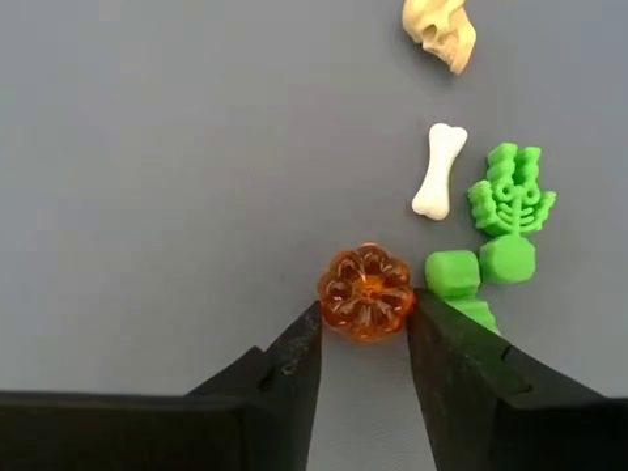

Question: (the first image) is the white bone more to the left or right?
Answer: right

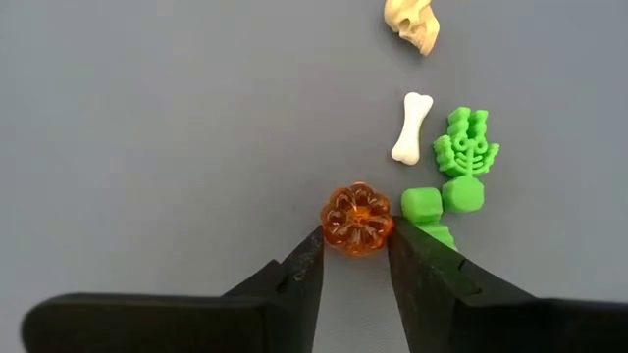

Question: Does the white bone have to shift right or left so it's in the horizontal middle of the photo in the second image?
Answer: left

